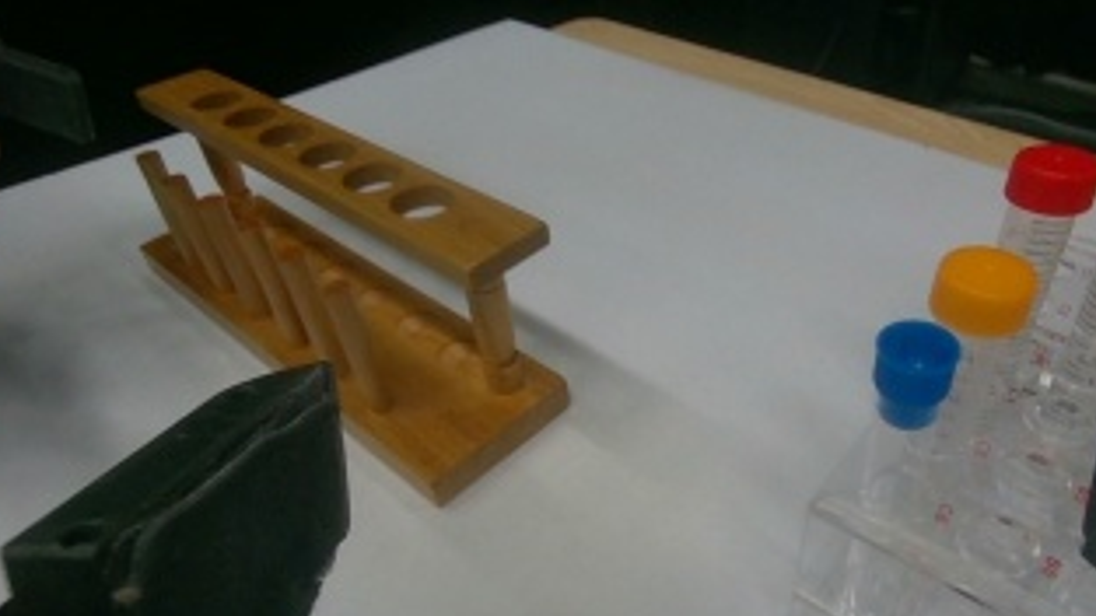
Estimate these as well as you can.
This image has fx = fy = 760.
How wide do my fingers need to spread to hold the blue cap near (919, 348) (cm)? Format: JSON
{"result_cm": 1.4}
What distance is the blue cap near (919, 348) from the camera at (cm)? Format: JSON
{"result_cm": 15.3}
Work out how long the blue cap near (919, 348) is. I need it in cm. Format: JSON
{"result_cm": 2.2}
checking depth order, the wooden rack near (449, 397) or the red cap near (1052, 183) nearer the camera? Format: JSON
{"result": "red cap"}
